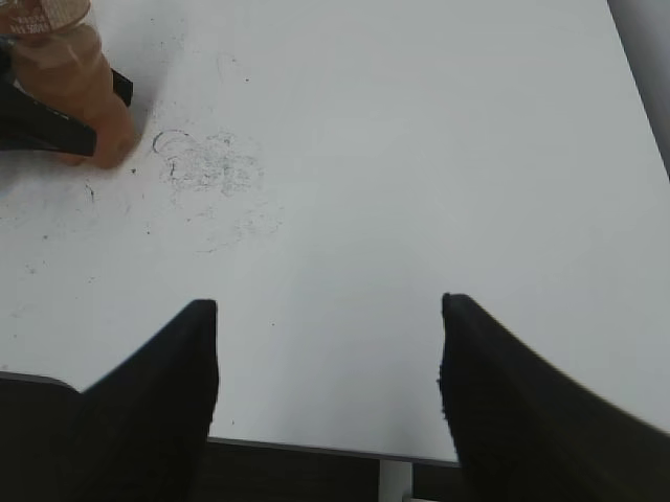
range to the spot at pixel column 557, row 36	51.4 centimetres
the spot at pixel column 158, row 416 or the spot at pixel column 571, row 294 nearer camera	The spot at pixel column 158, row 416
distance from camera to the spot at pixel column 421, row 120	44.3 centimetres
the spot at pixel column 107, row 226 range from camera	36.5 centimetres
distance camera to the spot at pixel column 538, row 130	44.6 centimetres
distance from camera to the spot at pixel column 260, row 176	40.0 centimetres
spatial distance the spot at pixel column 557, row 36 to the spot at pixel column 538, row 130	13.5 centimetres
